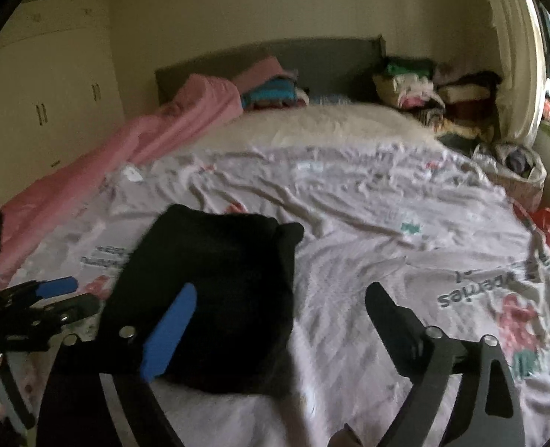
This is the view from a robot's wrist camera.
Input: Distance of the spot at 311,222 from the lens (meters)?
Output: 0.334 meters
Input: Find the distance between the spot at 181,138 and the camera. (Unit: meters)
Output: 0.954 meters
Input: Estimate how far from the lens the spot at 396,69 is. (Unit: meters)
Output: 1.110 meters
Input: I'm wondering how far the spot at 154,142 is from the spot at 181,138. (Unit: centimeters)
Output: 14.9 centimeters
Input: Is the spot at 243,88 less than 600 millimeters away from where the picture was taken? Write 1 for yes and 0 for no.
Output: 0
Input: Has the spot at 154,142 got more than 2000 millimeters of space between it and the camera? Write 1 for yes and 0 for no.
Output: 0
